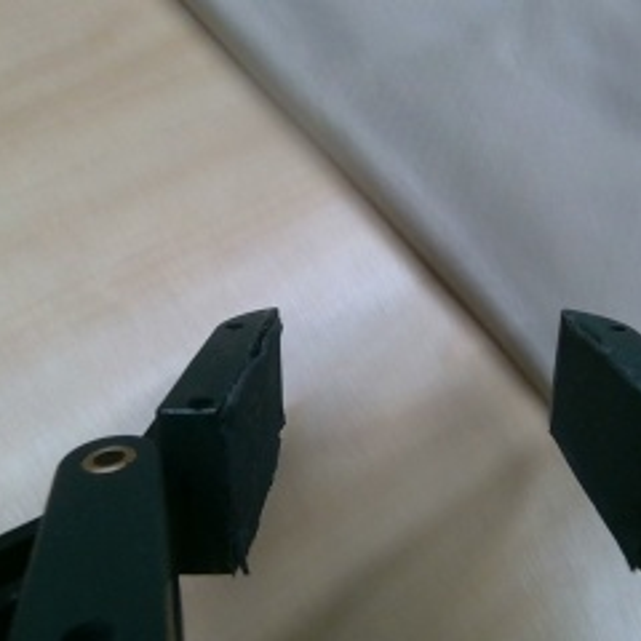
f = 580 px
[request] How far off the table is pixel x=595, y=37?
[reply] 0.0 inches
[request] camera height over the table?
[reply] 4.5 inches
